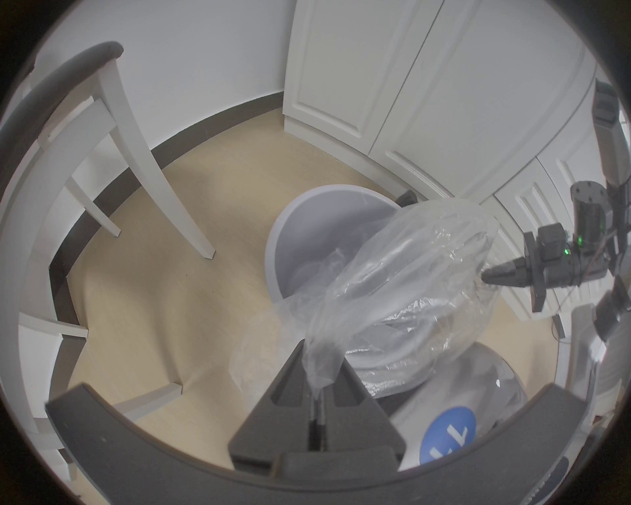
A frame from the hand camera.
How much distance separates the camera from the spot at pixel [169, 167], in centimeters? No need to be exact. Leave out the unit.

47

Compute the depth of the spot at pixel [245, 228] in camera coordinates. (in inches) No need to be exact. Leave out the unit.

17

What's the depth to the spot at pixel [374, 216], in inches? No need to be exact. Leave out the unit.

10

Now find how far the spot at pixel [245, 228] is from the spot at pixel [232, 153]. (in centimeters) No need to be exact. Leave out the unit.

36

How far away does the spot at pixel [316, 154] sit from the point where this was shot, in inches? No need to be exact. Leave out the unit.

25

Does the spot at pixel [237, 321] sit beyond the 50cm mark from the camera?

no

